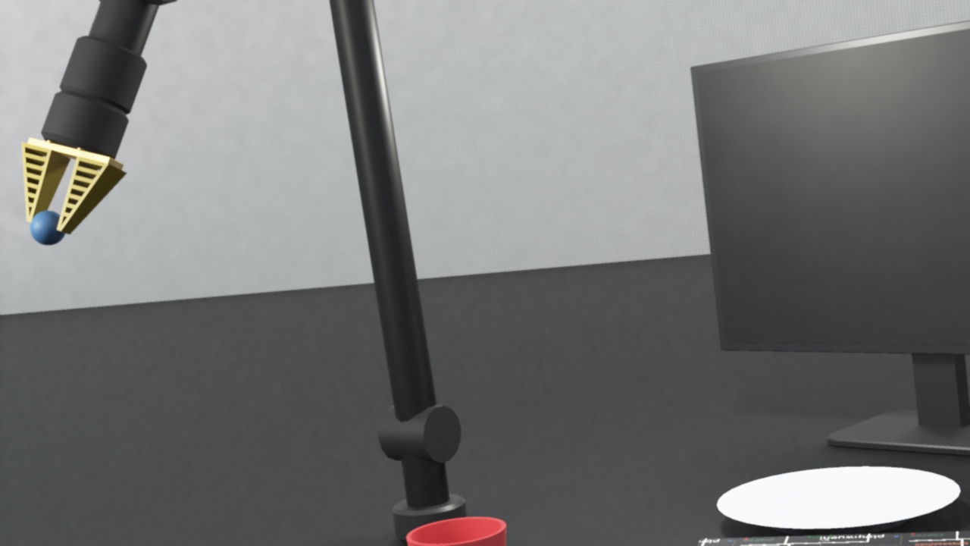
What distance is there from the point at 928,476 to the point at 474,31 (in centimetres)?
369.9

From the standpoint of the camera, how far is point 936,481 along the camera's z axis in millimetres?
1430

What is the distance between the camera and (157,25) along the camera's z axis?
18.011 ft

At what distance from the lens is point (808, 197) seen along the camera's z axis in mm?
1788

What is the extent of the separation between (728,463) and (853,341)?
0.752ft

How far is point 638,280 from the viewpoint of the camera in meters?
4.091

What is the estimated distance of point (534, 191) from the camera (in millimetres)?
4946

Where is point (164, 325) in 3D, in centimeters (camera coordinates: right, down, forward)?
(-100.1, 16.5, 450.3)

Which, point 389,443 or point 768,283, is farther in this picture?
point 768,283

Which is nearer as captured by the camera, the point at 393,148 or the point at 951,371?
the point at 393,148

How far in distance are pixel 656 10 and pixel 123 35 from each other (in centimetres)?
366.8

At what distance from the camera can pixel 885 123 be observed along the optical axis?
5.564 ft

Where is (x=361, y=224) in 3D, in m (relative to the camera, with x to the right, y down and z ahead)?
(-0.451, -0.175, 5.235)

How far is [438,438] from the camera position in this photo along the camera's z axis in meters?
1.502

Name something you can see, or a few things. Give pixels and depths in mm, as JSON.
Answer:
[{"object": "plate", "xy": [838, 500], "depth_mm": 1459}]

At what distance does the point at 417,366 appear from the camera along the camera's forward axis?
1499mm

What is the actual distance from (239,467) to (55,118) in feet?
3.115

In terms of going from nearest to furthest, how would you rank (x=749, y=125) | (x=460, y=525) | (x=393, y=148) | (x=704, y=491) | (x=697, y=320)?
1. (x=460, y=525)
2. (x=393, y=148)
3. (x=704, y=491)
4. (x=749, y=125)
5. (x=697, y=320)
